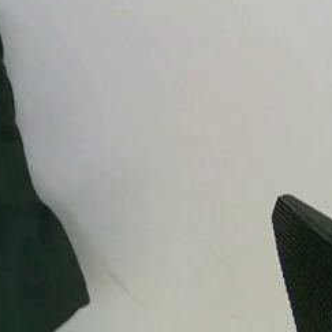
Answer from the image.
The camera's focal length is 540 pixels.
the spot at pixel <175, 70> depth (mm) = 304
the lilac side wall @ <284, 12> depth estimate (mm) = 267
camera depth of the spot at pixel <60, 227> (mm) = 365
the spot at pixel <319, 32>/the spot at pixel <71, 18> farther from lens = spot at pixel <71, 18>
lens-to-spot at pixel <191, 67> distance (mm) = 299
the spot at pixel <161, 145> z-depth (mm) = 328
the spot at pixel <133, 85> camera depth (mm) = 320
